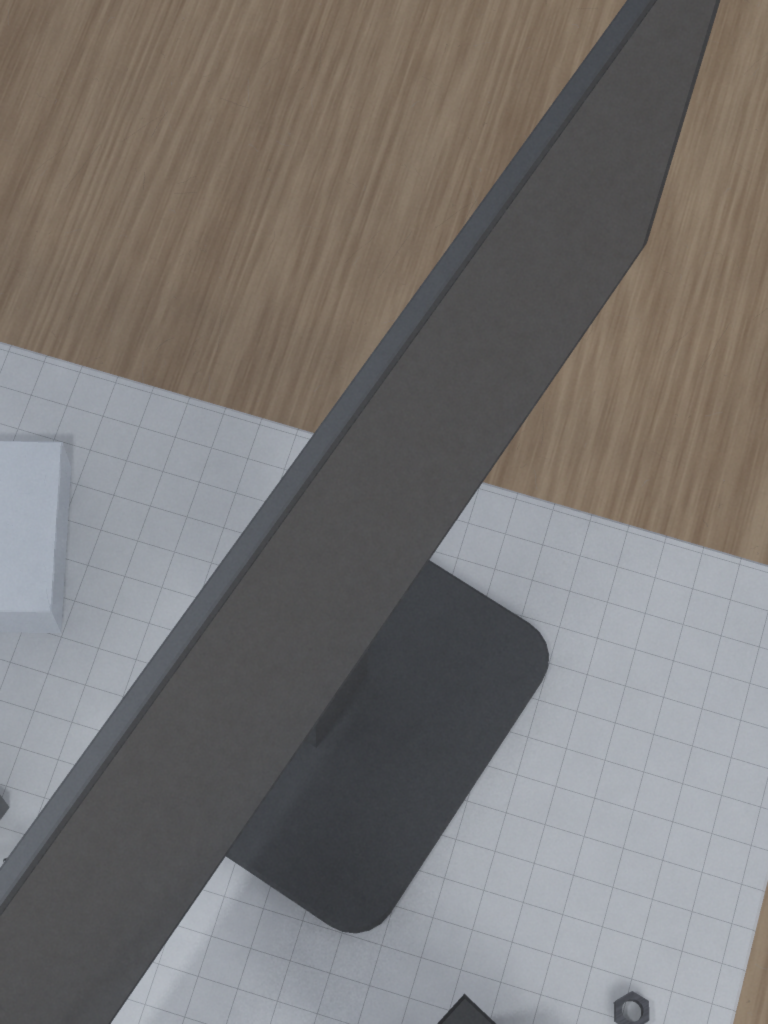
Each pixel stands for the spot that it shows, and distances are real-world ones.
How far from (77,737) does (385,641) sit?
19.5 cm

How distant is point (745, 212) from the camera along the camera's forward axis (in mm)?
2111

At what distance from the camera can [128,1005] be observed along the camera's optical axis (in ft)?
4.01

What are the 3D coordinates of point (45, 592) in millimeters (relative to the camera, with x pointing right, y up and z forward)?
(-201, -48, 1257)

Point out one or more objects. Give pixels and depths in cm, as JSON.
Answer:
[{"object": "nut", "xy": [636, 999], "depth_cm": 122.0}]

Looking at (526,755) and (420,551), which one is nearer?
(420,551)

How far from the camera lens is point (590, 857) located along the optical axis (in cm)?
125.7

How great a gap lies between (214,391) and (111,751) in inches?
51.27

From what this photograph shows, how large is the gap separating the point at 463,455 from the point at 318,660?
0.434 ft

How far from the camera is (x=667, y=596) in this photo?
131.2 cm

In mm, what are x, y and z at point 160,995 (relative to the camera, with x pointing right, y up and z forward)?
(-130, -280, 1226)

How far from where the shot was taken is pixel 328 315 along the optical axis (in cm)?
206.5

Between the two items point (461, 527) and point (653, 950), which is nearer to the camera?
point (653, 950)

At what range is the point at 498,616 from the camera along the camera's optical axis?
1.29 meters

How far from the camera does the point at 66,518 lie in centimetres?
131.3

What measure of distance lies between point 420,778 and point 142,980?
20.0 centimetres

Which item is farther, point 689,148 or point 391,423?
point 689,148

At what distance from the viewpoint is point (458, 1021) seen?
1070 mm
